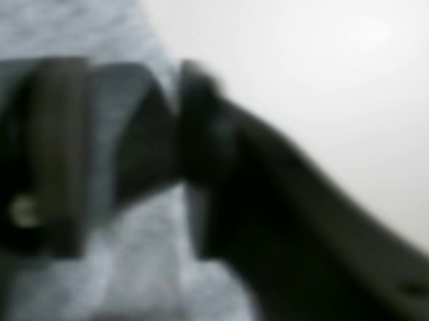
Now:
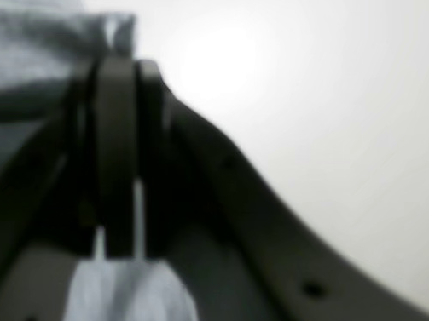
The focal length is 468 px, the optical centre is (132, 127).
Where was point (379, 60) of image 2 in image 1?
out of view
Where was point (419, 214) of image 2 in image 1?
out of view
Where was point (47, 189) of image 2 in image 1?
on the gripper
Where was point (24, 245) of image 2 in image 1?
on the gripper
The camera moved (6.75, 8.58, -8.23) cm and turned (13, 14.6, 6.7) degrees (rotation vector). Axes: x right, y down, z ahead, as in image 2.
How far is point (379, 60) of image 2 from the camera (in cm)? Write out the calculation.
Same point in image 1: out of view, so can't triangulate
Estimated depth ~ 30.3 cm
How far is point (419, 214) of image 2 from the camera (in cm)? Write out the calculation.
Same point in image 1: out of view, so can't triangulate
Estimated depth ~ 30.4 cm
